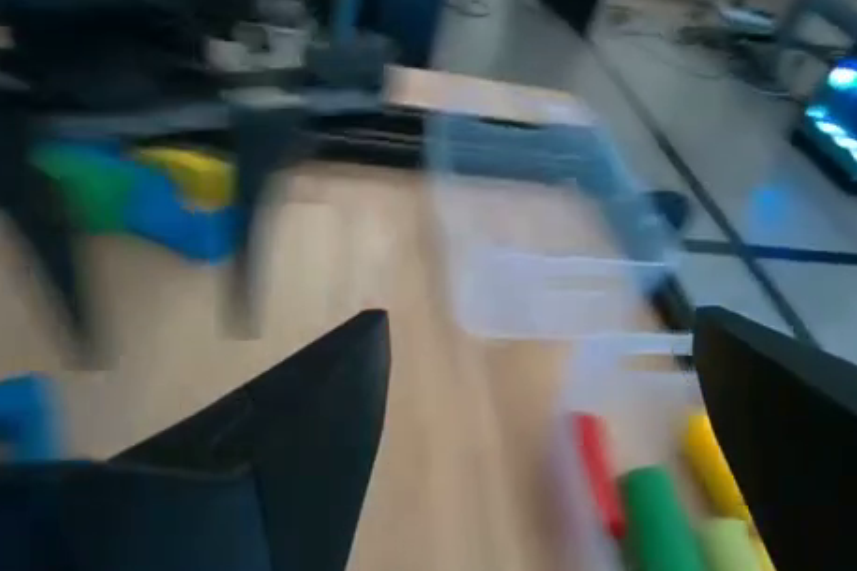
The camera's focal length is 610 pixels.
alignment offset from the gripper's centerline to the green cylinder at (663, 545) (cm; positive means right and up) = (7.4, -17.2)
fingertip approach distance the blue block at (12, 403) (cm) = 12.1
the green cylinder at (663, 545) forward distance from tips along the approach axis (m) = 0.115
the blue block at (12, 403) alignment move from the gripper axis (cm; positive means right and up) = (-21.1, -10.0)
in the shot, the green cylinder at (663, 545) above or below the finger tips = below
